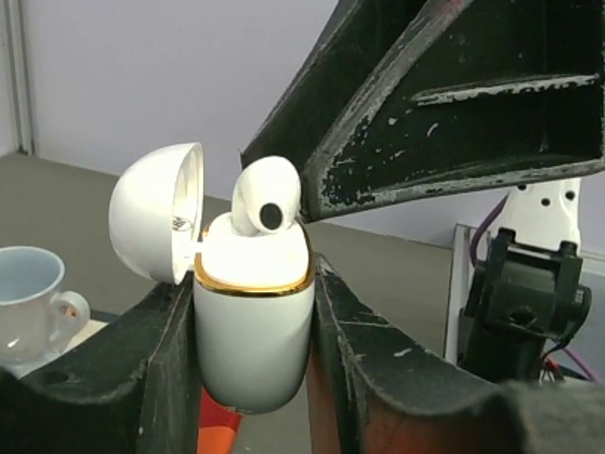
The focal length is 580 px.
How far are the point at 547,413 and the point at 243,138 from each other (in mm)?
846

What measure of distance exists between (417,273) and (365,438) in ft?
2.225

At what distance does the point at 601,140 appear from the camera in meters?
0.151

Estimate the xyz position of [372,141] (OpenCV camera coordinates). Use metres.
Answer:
(0.016, -0.020, 0.137)

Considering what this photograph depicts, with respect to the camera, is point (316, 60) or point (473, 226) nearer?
point (316, 60)

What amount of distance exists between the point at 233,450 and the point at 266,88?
51.8 centimetres

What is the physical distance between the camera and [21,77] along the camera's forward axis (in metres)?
0.907

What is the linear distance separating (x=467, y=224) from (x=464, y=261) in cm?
10.0

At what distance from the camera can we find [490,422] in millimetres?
38

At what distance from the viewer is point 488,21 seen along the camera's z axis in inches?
5.75

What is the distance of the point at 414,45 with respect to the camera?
5.37 inches

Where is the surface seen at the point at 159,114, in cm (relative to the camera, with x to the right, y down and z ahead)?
(-22.4, -17.5, 88.2)

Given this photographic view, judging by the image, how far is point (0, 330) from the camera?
446mm

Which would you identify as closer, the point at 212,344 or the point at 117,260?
the point at 212,344

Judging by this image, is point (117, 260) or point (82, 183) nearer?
point (117, 260)

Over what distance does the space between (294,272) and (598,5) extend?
0.102 m

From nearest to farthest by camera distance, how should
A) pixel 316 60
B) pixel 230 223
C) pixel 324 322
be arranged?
pixel 324 322 → pixel 230 223 → pixel 316 60

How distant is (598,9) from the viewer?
144mm

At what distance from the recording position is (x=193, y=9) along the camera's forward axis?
0.798m

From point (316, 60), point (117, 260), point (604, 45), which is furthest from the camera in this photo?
point (117, 260)

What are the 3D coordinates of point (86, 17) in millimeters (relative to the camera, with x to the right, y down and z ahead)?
(-330, -321, 844)

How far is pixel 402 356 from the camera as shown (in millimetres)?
86

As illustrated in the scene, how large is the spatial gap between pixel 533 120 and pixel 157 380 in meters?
0.123
